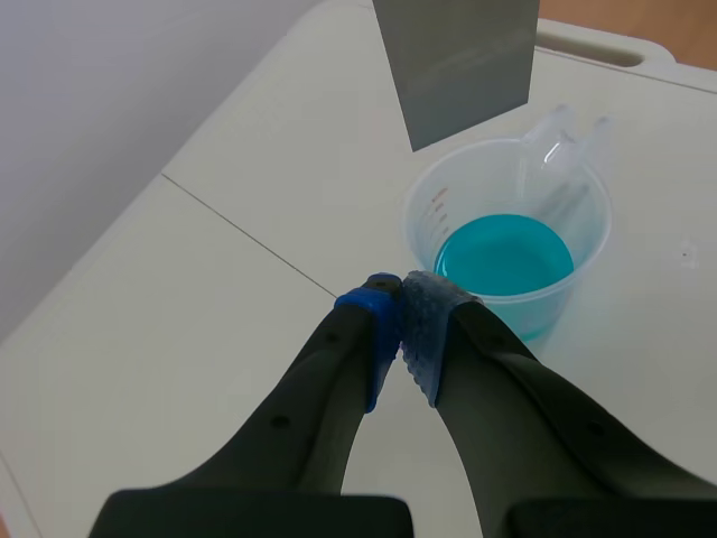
[request] Grasp planning: width of the blue solution?
[1] 4.2 cm [2] 7.7 cm
[reply] 2
[request] What's the range from the camera to the blue solution?
[1] 27.1 cm [2] 15.8 cm [3] 9.2 cm
[reply] 1
